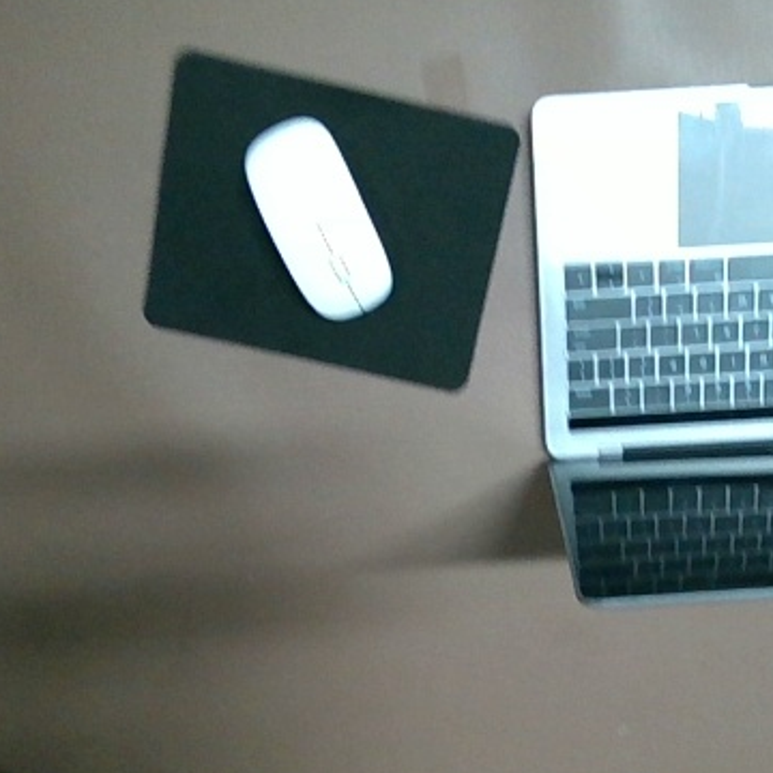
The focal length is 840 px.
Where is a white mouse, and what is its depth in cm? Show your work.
Location: (305, 192)
Edge pixels: (275, 127), (361, 314)
Apparent size = √((361 − 275)² + (314 − 127)²) = 206 px
Physical size ≈ 11.4 cm
Distance from the camera = focal length × physical size / apparent size = 840 × 11.4 / 206 = 46.5 cm
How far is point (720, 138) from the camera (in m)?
0.480
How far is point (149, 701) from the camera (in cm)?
58.4
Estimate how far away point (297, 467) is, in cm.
53.9
